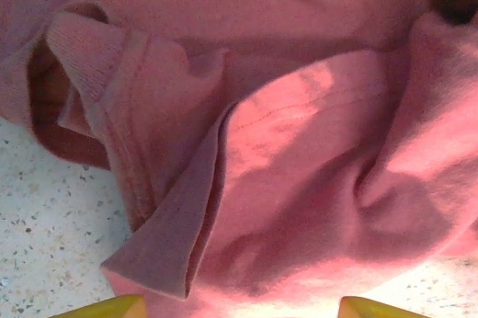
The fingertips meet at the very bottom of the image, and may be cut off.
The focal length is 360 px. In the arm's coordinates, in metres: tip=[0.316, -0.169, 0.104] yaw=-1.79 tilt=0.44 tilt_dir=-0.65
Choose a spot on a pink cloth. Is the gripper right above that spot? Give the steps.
Pink cloth: pixel (306, 138)
Spot straight below the gripper: (213, 252)
Error right in the image ≈ 0.041 m
Error up in the image ≈ 0.050 m
Image right, in the arm's axes = (cos(yaw), sin(yaw)) = (cos(-1.79), sin(-1.79)) = (-0.217, -0.976)
Image up, in the arm's axes = (-sin(yaw), cos(yaw)) = (0.976, -0.217)
Move = error right × image right + error up × image up = 0.041 × (-0.217, -0.976) + 0.050 × (0.976, -0.217) = (0.040, -0.051) m
Goal = tip + move = (0.316, -0.169) + (0.040, -0.051) = (0.356, -0.220) m
Length of the move = √(0.040² + (-0.051)²) = 0.065 m
Lined up (within 0.02 m)? 0.065 ≥ 0.02, so no
